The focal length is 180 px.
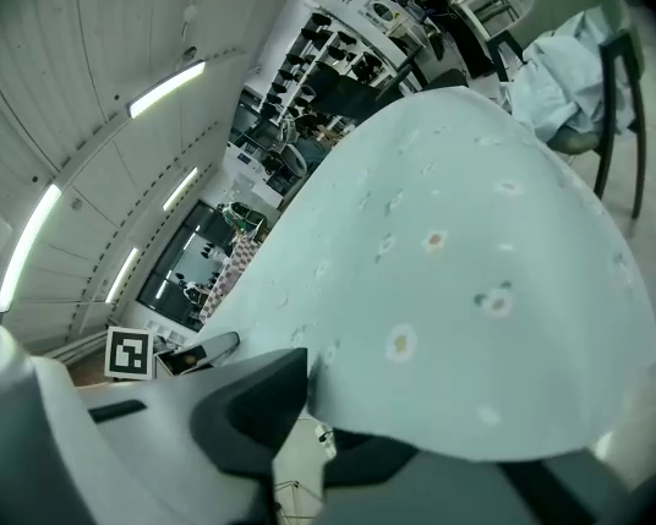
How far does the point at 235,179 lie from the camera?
15.963 ft

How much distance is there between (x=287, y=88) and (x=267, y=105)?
504 mm

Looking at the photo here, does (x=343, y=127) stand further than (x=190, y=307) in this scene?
No

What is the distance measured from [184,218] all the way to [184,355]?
574.0cm

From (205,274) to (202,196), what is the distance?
2251 millimetres

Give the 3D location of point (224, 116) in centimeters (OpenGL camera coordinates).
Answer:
(-247.7, 358.7, -336.4)

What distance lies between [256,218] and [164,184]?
7.092 ft

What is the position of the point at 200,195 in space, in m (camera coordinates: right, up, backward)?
(-3.622, 1.924, -4.351)

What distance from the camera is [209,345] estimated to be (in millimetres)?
222

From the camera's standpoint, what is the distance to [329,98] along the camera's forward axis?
0.92 meters

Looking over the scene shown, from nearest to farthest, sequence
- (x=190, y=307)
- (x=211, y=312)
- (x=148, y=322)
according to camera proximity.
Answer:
(x=211, y=312)
(x=148, y=322)
(x=190, y=307)

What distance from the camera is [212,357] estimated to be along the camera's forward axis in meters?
0.22

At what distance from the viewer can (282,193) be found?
585.3 cm

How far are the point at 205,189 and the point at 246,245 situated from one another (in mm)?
4099

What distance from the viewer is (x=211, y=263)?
4570 millimetres

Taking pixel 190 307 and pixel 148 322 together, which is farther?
pixel 190 307

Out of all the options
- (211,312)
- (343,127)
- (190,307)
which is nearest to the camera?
(211,312)

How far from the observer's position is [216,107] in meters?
2.76

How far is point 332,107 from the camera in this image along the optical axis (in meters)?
0.92

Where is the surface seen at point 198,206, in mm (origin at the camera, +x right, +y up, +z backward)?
(-3718, 1632, -4462)

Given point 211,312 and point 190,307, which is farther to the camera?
point 190,307

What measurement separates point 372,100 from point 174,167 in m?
4.07

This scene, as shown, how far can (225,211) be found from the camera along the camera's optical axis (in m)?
3.39
